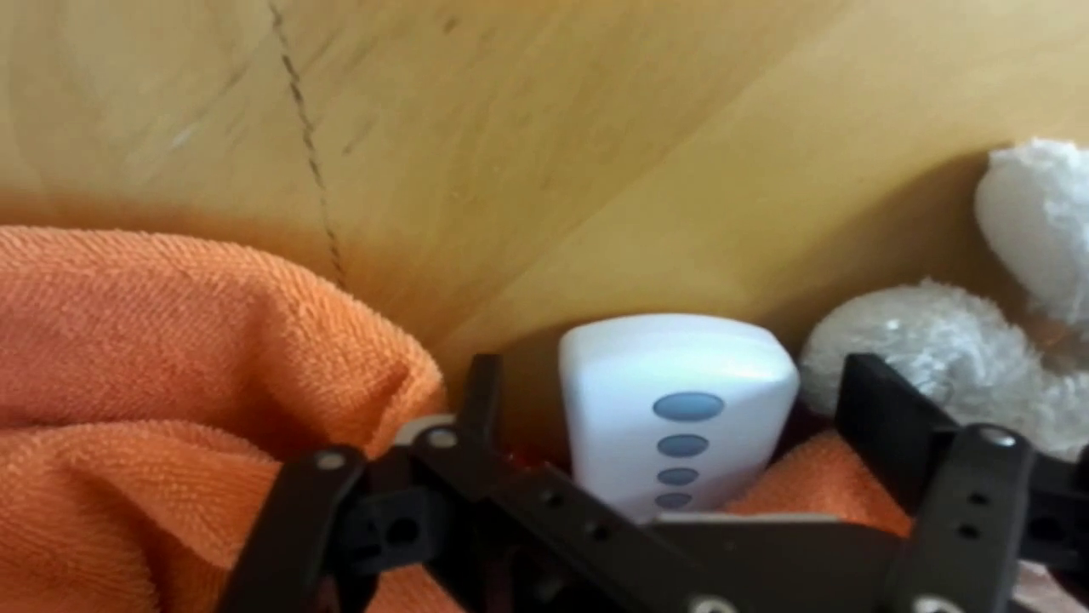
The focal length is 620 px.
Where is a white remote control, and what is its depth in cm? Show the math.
Location: (678, 403)
Opposite edges: (567, 428), (795, 397)
Size in the image = sqrt((795 - 567)**2 + (428 - 397)**2) = 230 px
True size ~ 5.8 cm
Distance = focal length * true size / size in the image = 620 * 5.8 / 230 = 15.6 cm
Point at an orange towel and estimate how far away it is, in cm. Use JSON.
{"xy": [204, 349], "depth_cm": 15.8}
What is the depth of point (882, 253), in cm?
16.6
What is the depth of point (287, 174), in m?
0.145
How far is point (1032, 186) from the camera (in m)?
0.141
